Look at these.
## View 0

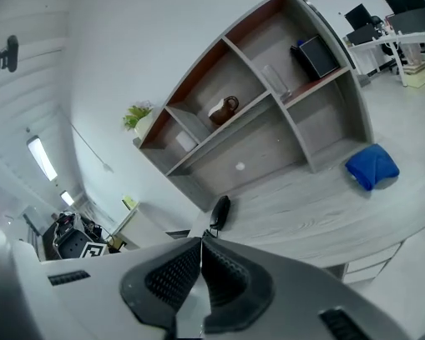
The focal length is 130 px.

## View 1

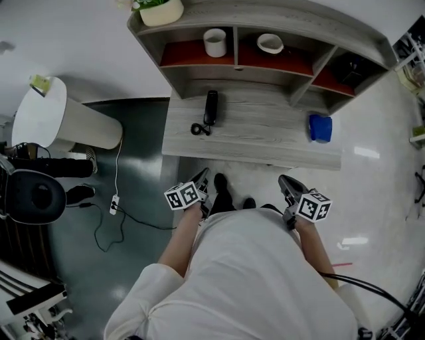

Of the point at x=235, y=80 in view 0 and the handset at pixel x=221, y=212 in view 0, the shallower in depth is the point at x=235, y=80 in view 0.
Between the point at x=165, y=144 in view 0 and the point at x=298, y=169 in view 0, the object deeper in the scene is the point at x=165, y=144 in view 0.
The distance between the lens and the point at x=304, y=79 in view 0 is 353 millimetres.
